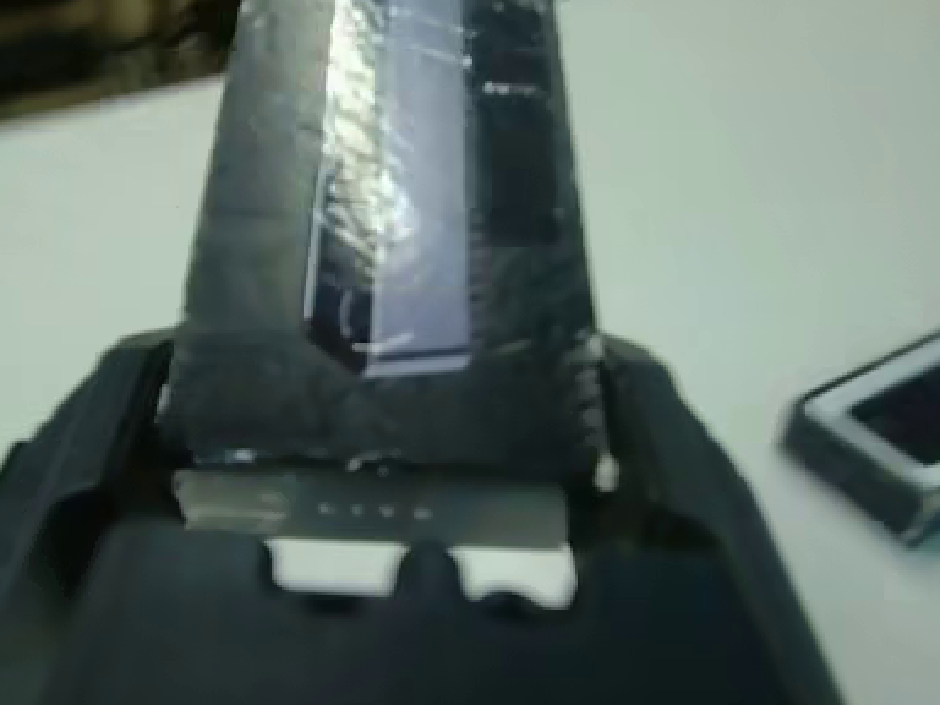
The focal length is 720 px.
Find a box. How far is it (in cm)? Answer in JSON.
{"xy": [390, 299], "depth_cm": 9.6}
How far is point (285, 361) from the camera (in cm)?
9.2
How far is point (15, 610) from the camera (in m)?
0.067
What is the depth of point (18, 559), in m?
0.070
